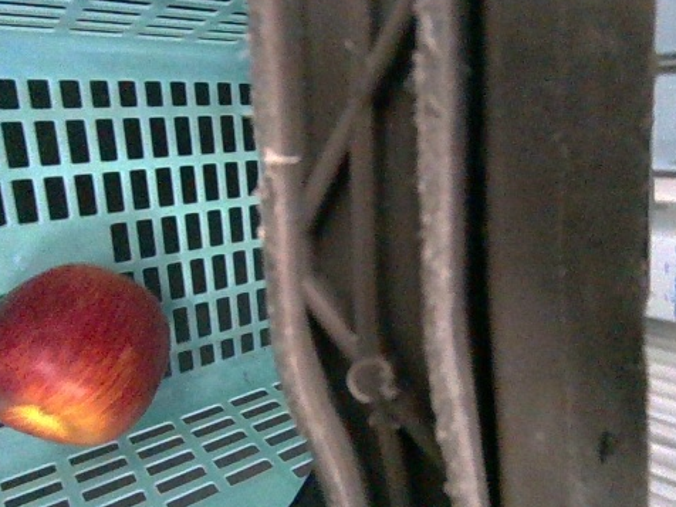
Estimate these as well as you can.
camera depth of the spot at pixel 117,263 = 29 cm
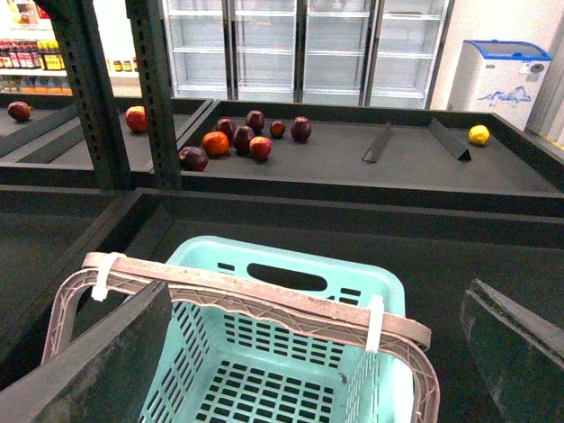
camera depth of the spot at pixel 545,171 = 108 cm
